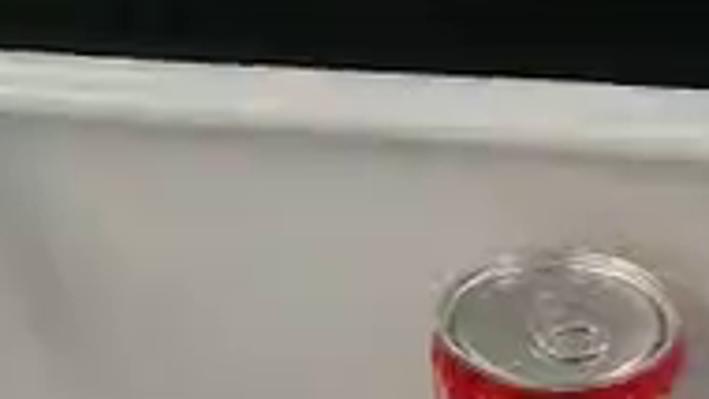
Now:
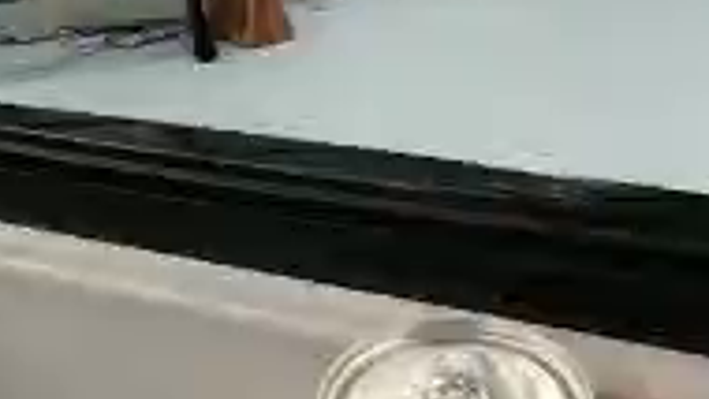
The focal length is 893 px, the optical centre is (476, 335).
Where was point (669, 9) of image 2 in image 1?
out of view
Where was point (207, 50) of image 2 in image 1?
hidden
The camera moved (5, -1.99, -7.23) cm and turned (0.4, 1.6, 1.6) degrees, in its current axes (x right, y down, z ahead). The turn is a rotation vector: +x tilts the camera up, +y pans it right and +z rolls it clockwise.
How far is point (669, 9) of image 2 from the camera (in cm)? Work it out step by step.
Same point in image 1: out of view, so can't triangulate
Estimated depth ≈ 328.8 cm
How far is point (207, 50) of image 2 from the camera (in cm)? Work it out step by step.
Same point in image 1: hidden, so can't triangulate
Estimated depth ≈ 298.4 cm
